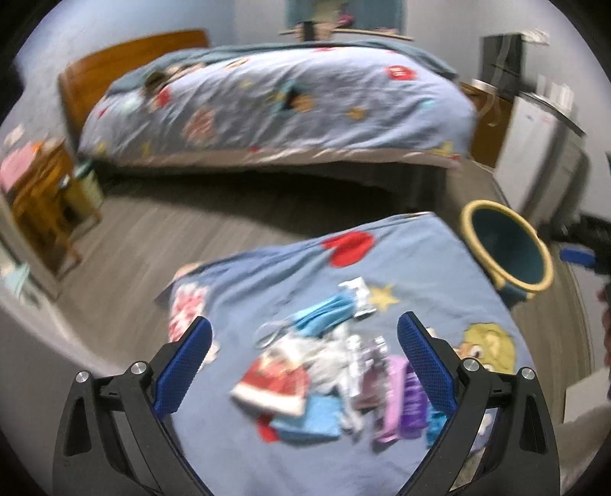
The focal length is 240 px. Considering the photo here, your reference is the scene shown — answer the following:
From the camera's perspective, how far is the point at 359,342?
25.8 centimetres

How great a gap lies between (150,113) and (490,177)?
6.018 feet

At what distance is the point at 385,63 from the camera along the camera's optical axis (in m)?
0.450

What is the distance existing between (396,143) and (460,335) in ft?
1.347

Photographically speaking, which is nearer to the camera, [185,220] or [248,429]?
[248,429]

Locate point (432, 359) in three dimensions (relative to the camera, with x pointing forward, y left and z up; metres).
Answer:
(0.073, -0.048, -0.041)

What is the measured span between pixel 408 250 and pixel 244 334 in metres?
0.295

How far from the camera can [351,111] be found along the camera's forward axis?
0.509 meters

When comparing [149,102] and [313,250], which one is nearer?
[313,250]

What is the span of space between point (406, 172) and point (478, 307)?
16.52 inches

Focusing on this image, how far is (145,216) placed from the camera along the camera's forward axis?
86.0 centimetres

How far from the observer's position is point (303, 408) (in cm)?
18.6

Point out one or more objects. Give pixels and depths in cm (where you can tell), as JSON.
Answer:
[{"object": "purple packet", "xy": [410, 400], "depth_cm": 20.4}, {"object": "bin", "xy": [508, 248], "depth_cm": 45.1}, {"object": "wooden headboard", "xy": [114, 61]}, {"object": "wooden stand", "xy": [42, 198]}]

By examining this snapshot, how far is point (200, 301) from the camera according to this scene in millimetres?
312

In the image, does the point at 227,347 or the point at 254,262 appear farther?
the point at 254,262

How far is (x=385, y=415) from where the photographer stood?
19.2 centimetres

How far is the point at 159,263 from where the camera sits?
2.244 ft

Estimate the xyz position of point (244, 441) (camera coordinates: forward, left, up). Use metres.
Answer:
(0.197, 0.069, -0.216)
